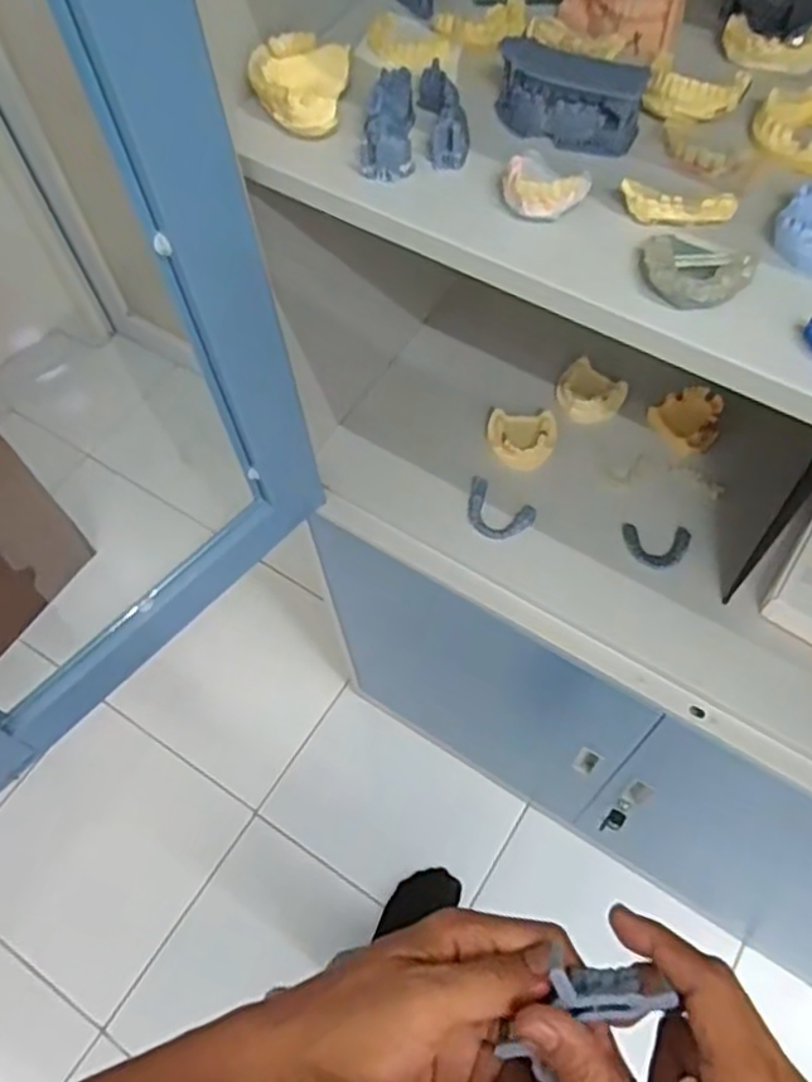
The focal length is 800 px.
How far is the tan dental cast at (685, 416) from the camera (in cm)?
86.2
